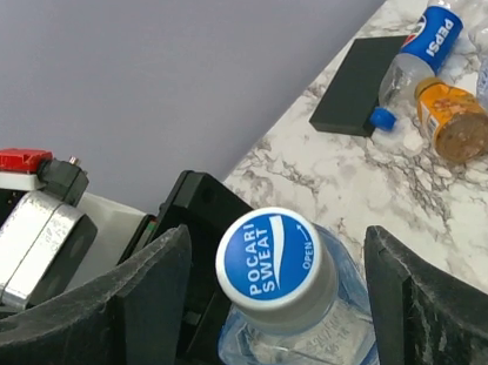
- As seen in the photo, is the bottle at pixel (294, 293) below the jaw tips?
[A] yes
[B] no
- A
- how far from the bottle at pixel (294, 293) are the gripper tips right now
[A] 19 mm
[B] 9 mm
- A
